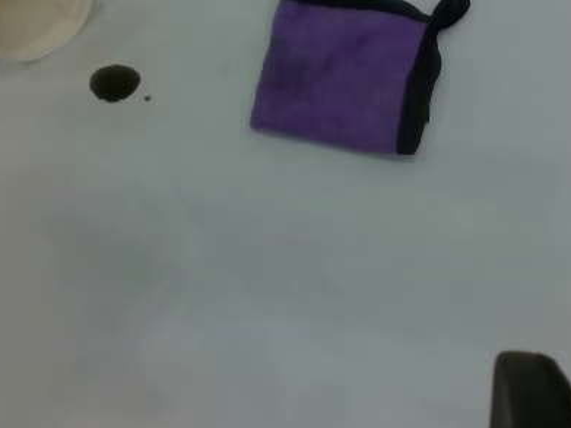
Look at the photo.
Query: I need the actual distance from the spot at (221, 300) to the spot at (288, 117), not the on-screen one. Use centimeters. A rough figure will do.
Result: About 13 centimeters.
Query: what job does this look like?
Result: probably wiping up a spill
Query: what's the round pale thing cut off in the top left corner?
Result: It looks like part of a cup, bowl or plate, but too little shows to be certain.
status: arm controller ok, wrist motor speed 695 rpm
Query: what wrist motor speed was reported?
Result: 695 rpm
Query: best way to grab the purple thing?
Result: Pinch a fold or a raised edge gently and lift slowly, since it's soft and will flop.
Query: Tell me which of the spot at (478, 379) and the rag @ (343, 75) is more distant from the lens.
Result: The rag @ (343, 75), it's more distant.
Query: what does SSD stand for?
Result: solid-state drive
Query: How far apart, point to point, are the spot at (177, 400) and the rag @ (343, 75) in centimeters? A rough figure will do.
Result: It's about 23 centimeters.
